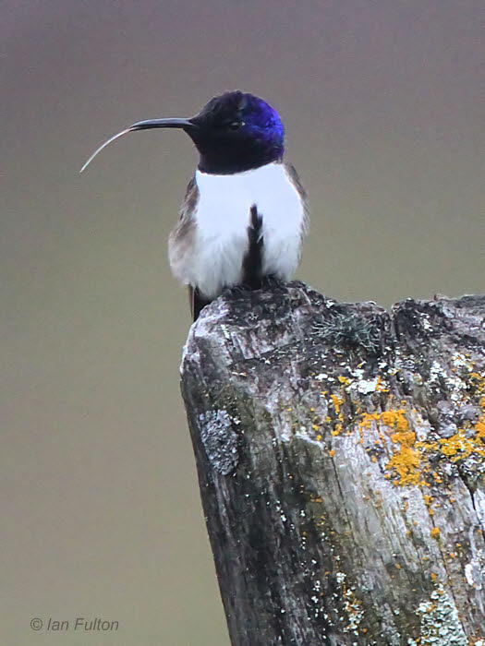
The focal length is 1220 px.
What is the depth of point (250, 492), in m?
0.272
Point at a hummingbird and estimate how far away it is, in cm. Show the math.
Pixel: (235, 199)
Opposite edges: (231, 92), (236, 286)
Size in the image = √((236 − 231)² + (286 − 92)²) = 194 px
Real size ≈ 6.3 cm
Depth = focal length × real size / size in the image = 1220 × 6.3 / 194 = 39.6 cm
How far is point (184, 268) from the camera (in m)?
0.415
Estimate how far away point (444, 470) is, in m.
0.265
